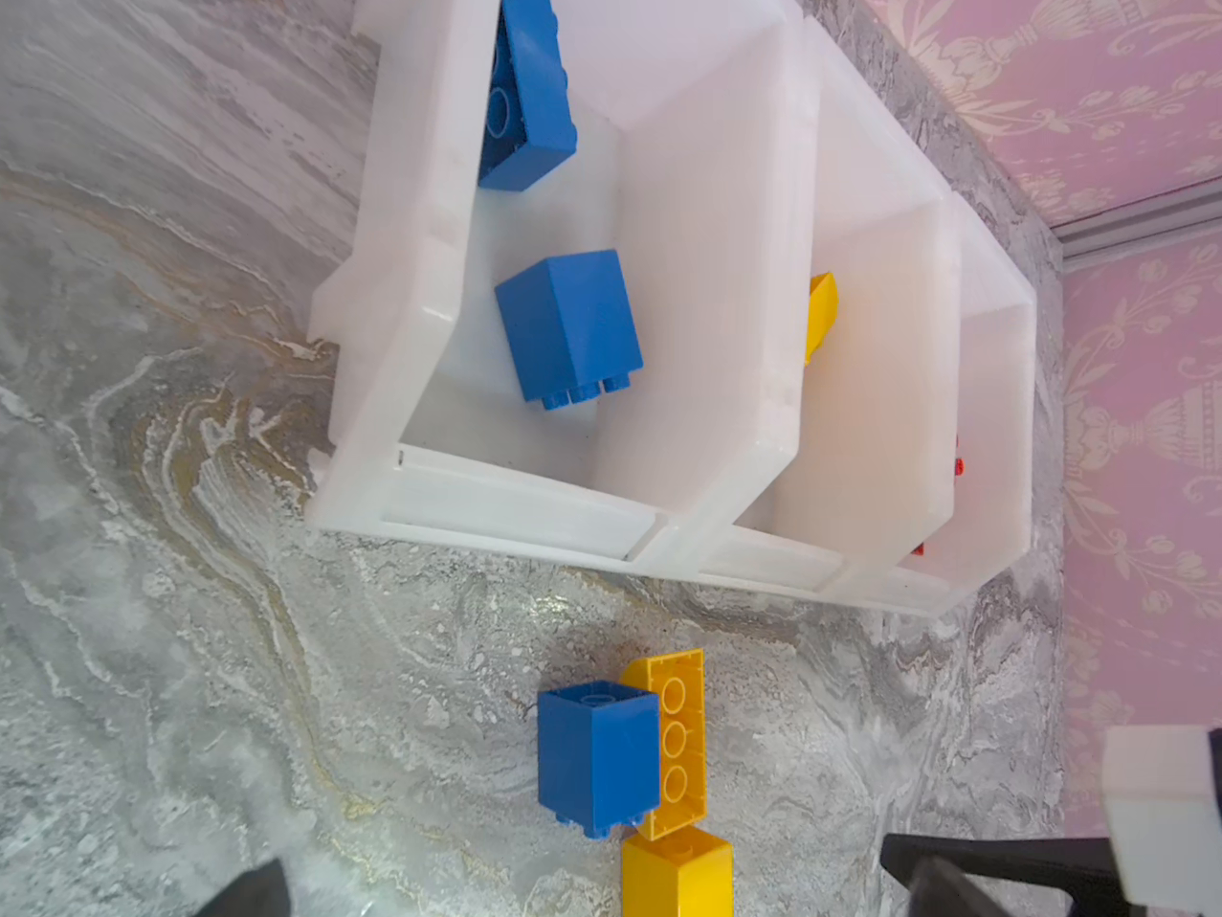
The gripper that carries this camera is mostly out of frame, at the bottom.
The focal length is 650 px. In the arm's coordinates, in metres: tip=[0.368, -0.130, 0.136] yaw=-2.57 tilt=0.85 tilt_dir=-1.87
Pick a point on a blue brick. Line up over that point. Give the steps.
Blue brick: at (532, 140)
Going straight down, the gripper lands at: (321, 732)
Offset right in the image ≈ 0.049 m
Offset up in the image ≈ 0.167 m
Image right, in the arm's axes = (cos(yaw), sin(yaw)) = (cos(-2.57), sin(-2.57)) = (-0.841, -0.541)
Image up, in the arm's axes = (-sin(yaw), cos(yaw)) = (0.541, -0.841)
Move = offset right * image right + offset up * image up = 0.049 * (-0.841, -0.541) + 0.167 * (0.541, -0.841) = (0.049, -0.167) m
New position = tip + move = (0.368, -0.130) + (0.049, -0.167) = (0.417, -0.297) m
Length of the move = sqrt(0.049^2 + (-0.167)^2) = 0.174 m
Lined up already (within 0.02 m)? 0.174 >= 0.02, so no
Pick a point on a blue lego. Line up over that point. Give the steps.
Blue lego: at (596, 722)
Going straight down, the gripper lands at: (321, 732)
Offset right in the image ≈ 0.078 m
Offset up in the image ≈ -0.005 m
Image right, in the arm's axes = (cos(yaw), sin(yaw)) = (cos(-2.57), sin(-2.57)) = (-0.841, -0.541)
Image up, in the arm's axes = (-sin(yaw), cos(yaw)) = (0.541, -0.841)
Move = offset right * image right + offset up * image up = 0.078 * (-0.841, -0.541) + (-0.005) * (0.541, -0.841) = (-0.068, -0.038) m
New position = tip + move = (0.368, -0.130) + (-0.068, -0.038) = (0.300, -0.168) m
Length of the move = sqrt((-0.068)^2 + (-0.038)^2) = 0.078 m
Lined up already (within 0.02 m)? 0.078 >= 0.02, so no
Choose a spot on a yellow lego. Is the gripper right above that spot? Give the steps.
Yellow lego: at (678, 869)
Going straight down, the gripper lands at: (321, 732)
Offset right in the image ≈ 0.118 m
Offset up in the image ≈ -0.061 m
Image right, in the arm's axes = (cos(yaw), sin(yaw)) = (cos(-2.57), sin(-2.57)) = (-0.841, -0.541)
Image up, in the arm's axes = (-sin(yaw), cos(yaw)) = (0.541, -0.841)
Move = offset right * image right + offset up * image up = 0.118 * (-0.841, -0.541) + (-0.061) * (0.541, -0.841) = (-0.132, -0.013) m
New position = tip + move = (0.368, -0.130) + (-0.132, -0.013) = (0.236, -0.143) m
Length of the move = sqrt((-0.132)^2 + (-0.013)^2) = 0.133 m
Lined up (within 0.02 m)? 0.133 >= 0.02, so no
